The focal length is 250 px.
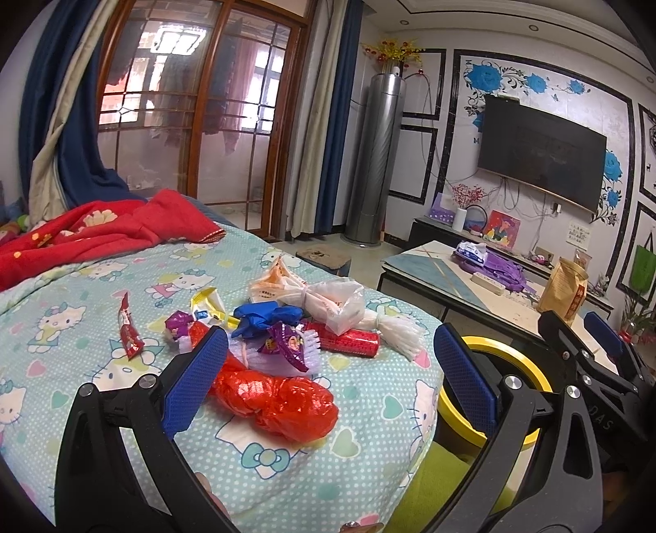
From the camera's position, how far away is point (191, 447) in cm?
14.3

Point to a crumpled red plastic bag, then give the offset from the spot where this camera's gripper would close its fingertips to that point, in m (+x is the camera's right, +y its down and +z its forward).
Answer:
(283,400), offset (-0.032, 0.066, 0.032)

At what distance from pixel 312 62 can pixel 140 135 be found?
1.54 m

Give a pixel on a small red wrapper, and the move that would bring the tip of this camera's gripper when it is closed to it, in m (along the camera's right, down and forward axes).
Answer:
(130, 334), offset (-0.235, 0.053, 0.093)

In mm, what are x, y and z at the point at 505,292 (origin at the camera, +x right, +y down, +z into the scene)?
(784, 139, 910)

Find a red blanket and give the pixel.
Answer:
[103,230]

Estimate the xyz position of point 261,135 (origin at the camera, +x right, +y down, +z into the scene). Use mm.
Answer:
(-572, -1088, 1950)

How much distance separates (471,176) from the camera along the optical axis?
1992mm

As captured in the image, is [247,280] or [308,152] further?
[308,152]

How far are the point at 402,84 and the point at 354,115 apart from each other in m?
0.62

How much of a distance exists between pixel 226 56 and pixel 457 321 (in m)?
2.28

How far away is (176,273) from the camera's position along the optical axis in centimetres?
40.3

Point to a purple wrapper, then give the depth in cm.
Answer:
(287,342), 21.6 cm

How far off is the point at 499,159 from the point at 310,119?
1702 mm

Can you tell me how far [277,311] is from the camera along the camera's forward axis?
22.8cm

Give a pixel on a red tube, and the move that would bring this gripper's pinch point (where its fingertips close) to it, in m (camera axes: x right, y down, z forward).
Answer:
(349, 338), offset (0.026, 0.058, 0.163)

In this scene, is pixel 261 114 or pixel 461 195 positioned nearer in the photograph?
pixel 261 114

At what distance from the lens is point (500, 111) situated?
5.125ft

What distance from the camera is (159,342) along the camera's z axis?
0.25 m

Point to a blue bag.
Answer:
(267,318)

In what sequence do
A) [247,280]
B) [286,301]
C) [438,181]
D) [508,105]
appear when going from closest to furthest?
[286,301], [247,280], [508,105], [438,181]

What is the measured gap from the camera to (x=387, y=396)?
234 millimetres

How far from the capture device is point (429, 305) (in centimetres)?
89.8
